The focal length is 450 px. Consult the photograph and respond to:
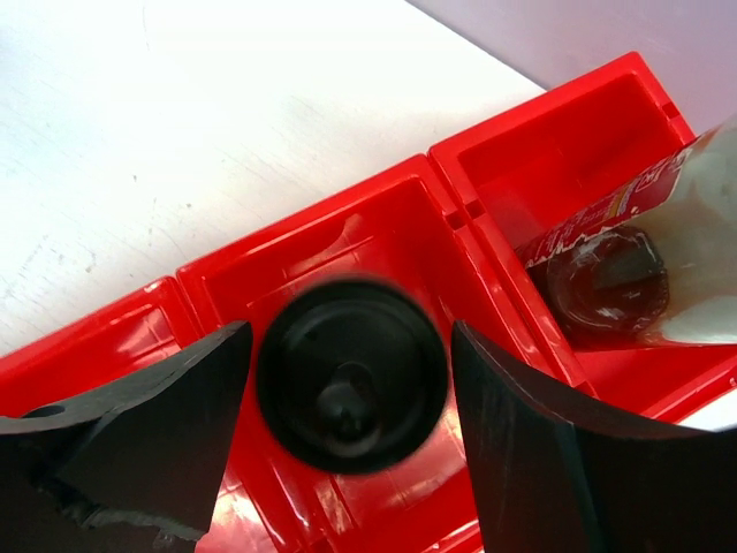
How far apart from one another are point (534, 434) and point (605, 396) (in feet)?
0.679

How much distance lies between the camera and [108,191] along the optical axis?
0.878 ft

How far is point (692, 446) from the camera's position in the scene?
42 mm

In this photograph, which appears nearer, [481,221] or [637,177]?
[637,177]

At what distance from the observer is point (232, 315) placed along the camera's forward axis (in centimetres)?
19.0

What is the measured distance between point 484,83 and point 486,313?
18.1cm

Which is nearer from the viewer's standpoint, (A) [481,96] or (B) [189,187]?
(B) [189,187]

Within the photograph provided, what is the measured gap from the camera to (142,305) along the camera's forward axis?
0.181m

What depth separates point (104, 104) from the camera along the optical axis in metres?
0.277

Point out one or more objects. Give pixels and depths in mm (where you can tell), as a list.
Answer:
- round black cap (351, 393)
- red label (628, 204): 144 mm

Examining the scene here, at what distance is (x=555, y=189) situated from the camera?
286 mm

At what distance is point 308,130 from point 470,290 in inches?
6.02

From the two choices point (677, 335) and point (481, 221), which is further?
point (481, 221)

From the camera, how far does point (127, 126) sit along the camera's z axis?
0.276 meters

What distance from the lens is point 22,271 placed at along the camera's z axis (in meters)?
0.256

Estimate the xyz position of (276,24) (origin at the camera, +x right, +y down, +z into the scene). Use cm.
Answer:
(-6.1, -17.1, 29.6)

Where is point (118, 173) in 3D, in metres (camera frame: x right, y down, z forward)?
(-0.152, -0.066, 0.270)

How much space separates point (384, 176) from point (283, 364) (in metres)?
0.094
